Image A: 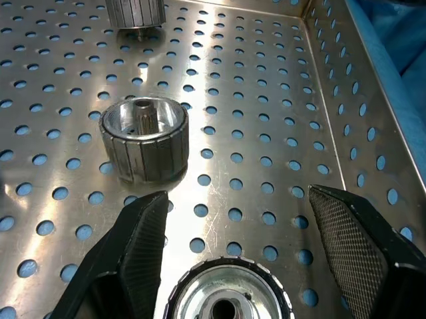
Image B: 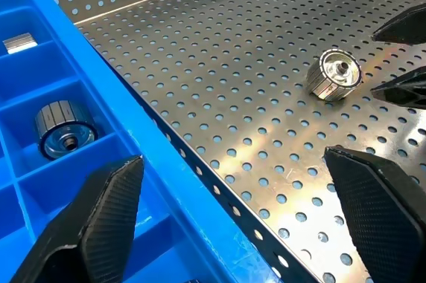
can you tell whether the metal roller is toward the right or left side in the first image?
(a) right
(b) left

(b) left

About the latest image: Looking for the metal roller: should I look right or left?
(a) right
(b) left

(a) right

